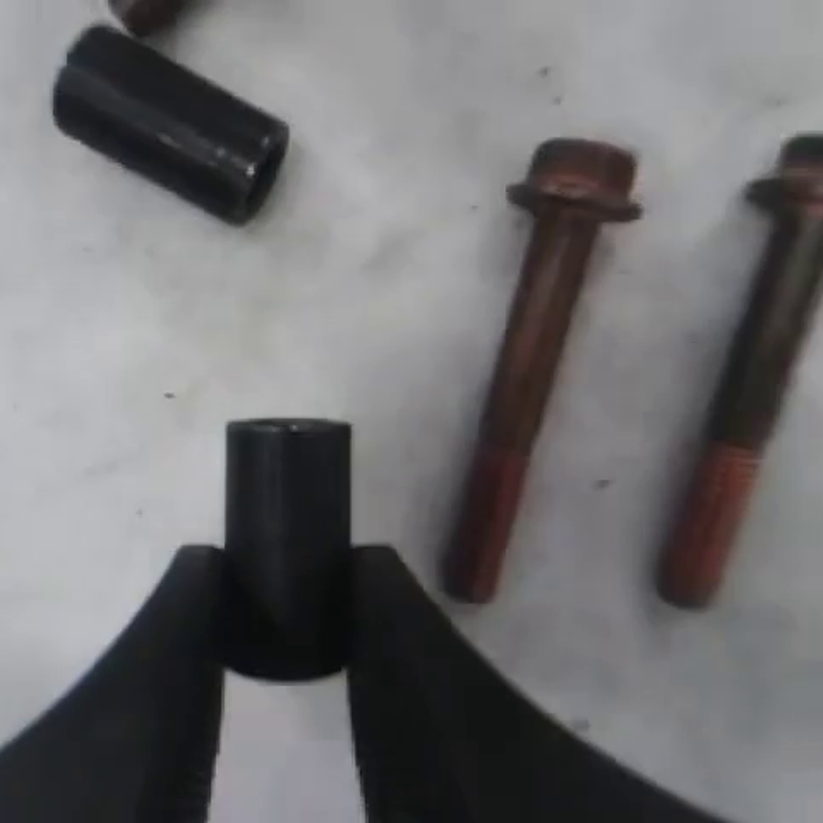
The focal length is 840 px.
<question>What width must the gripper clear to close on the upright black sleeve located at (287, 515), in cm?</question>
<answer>1.7 cm</answer>
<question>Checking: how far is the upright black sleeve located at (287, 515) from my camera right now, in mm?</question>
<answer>111 mm</answer>
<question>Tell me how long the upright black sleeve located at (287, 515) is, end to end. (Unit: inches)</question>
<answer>1.3 in</answer>
